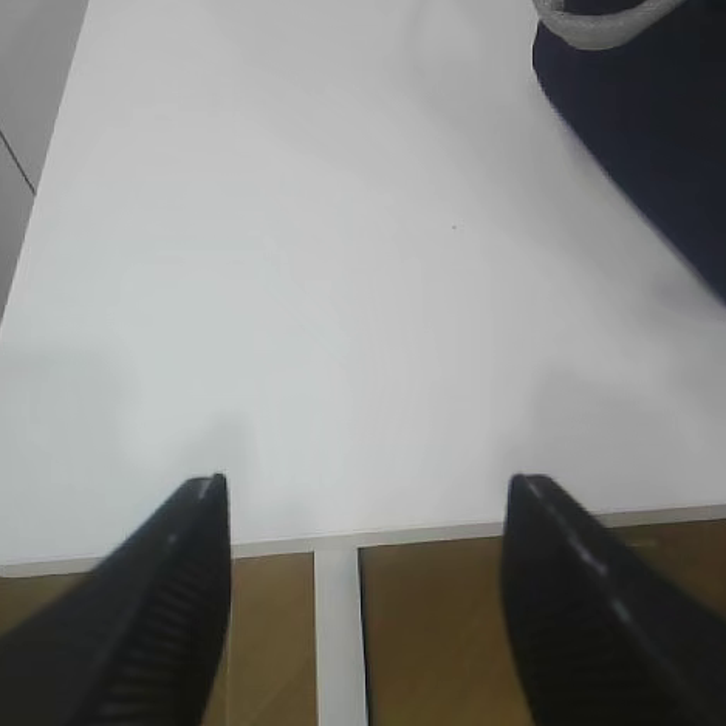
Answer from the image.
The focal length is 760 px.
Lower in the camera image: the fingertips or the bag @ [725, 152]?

the fingertips

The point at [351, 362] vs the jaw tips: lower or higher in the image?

higher

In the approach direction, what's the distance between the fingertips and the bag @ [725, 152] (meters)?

0.250 meters

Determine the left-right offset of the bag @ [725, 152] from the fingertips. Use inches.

right: 6.4 inches

